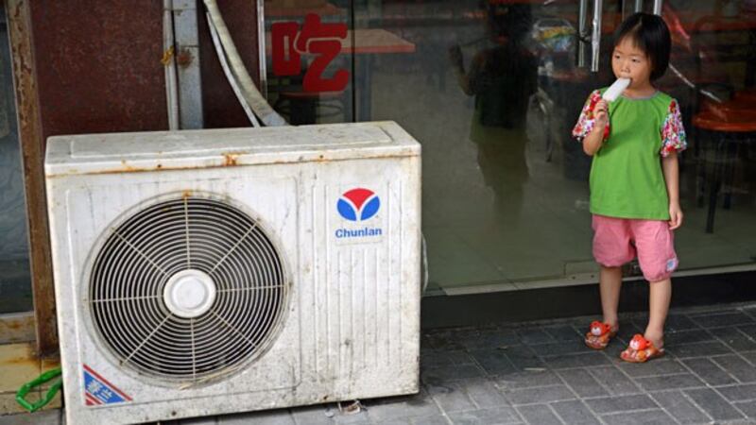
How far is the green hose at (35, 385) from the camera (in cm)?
434.8
